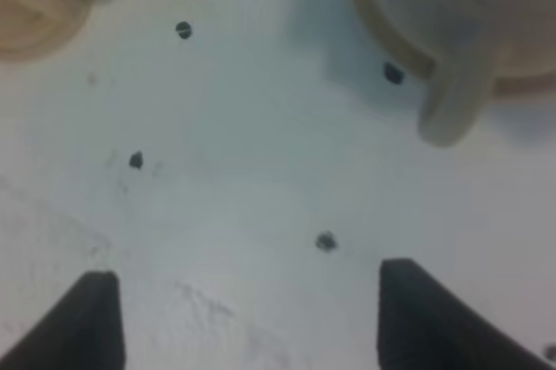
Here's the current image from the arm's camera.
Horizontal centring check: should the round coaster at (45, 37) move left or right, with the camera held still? right
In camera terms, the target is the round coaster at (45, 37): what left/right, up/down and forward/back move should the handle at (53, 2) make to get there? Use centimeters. 0.8 to the left; 1.0 down; 1.8 forward
